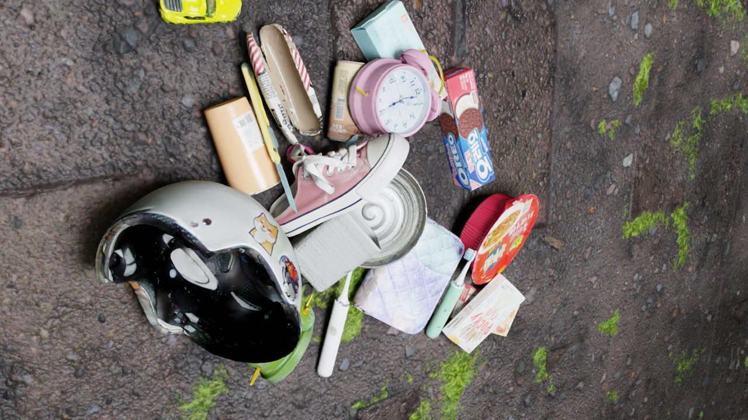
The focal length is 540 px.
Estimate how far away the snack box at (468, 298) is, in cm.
108.3
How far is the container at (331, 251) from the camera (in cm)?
80.8
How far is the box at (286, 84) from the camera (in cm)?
73.7
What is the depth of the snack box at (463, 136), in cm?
92.6
